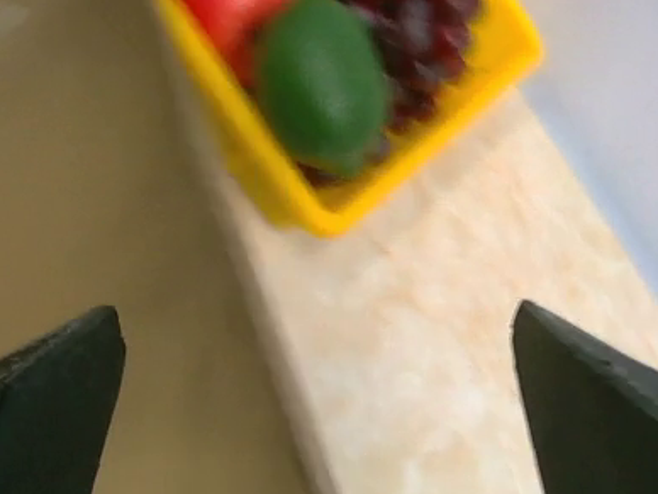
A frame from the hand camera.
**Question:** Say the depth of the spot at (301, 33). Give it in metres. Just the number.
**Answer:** 0.305

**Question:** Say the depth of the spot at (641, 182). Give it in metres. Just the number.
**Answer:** 0.528

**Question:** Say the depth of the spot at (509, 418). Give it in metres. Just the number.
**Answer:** 0.457

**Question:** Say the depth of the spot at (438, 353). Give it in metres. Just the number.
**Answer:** 0.437

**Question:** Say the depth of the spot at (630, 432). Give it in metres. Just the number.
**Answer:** 0.091

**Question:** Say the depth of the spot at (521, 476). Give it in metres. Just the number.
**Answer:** 0.451

